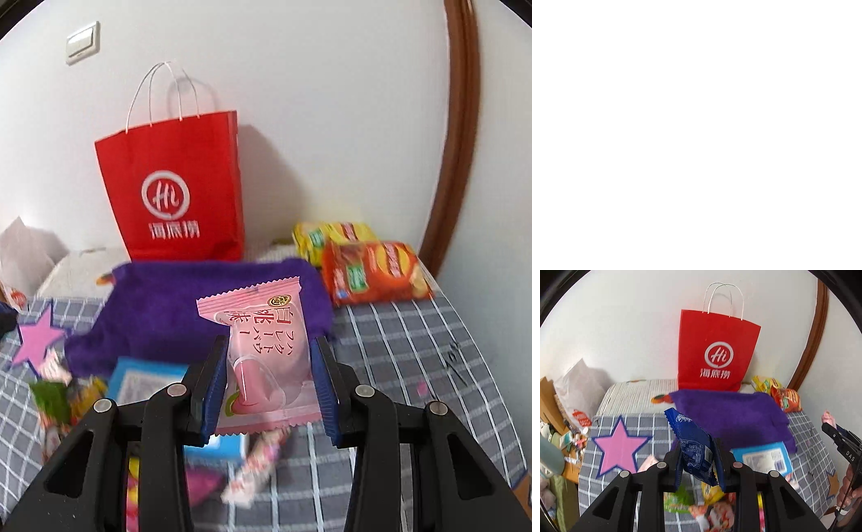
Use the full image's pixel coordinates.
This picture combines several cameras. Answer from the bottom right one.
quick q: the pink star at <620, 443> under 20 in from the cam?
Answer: Yes
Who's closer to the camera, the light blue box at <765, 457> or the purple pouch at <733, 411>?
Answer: The light blue box
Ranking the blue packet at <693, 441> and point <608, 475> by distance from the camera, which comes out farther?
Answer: Point <608, 475>
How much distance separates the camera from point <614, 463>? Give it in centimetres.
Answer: About 22.5 cm
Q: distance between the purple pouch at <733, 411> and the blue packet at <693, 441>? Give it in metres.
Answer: About 0.316 m
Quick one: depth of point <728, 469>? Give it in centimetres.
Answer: About 7.1 cm
